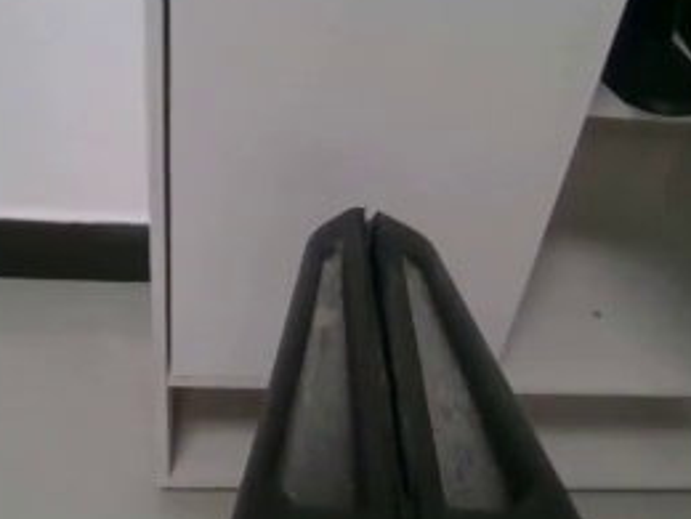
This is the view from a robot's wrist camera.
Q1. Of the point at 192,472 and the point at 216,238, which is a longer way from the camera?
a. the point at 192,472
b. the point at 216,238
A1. a. the point at 192,472

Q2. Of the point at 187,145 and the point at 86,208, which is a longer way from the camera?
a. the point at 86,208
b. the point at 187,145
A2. a. the point at 86,208

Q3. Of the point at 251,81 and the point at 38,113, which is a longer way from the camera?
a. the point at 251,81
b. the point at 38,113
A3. b. the point at 38,113

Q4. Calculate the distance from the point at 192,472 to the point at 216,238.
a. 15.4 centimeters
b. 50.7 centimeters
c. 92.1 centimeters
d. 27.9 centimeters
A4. d. 27.9 centimeters

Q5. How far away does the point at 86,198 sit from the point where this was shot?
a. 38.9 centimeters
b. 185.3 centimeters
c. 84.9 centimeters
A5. c. 84.9 centimeters

